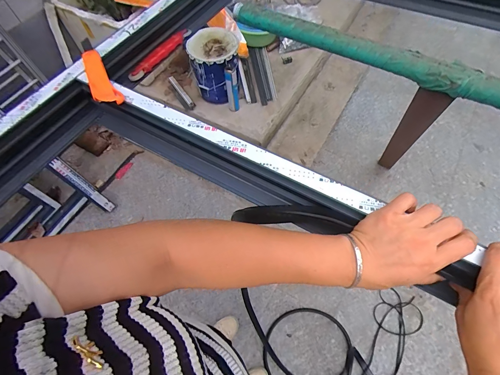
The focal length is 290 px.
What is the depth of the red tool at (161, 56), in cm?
63.5
